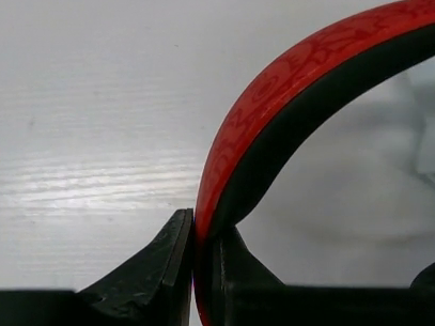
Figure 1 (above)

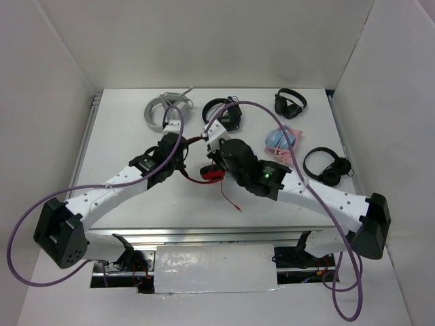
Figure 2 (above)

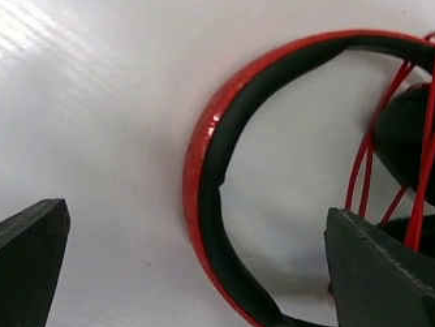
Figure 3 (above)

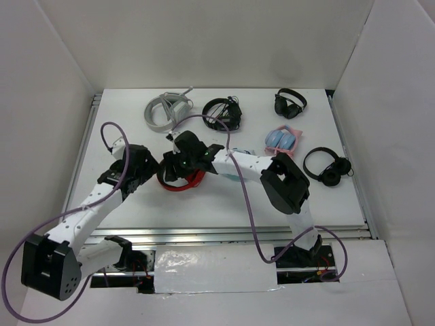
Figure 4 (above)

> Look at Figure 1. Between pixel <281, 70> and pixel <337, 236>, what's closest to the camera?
Pixel <281, 70> is the nearer one.
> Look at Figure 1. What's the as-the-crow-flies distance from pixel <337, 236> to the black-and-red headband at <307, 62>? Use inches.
That's roughly 8.0 inches.
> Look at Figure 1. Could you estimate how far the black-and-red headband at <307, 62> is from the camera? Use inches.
I'd say 4.5 inches.
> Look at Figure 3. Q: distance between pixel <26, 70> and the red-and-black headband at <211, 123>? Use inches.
3.4 inches
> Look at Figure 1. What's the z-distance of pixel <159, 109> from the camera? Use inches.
About 11.7 inches.
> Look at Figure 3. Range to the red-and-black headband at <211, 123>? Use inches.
Looks like 8.8 inches.
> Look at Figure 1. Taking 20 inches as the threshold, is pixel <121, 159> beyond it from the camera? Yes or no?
No.
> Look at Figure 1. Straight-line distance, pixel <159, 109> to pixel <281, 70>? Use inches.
Straight line: 7.4 inches.
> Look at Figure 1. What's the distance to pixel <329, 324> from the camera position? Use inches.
Estimated at 1.4 inches.
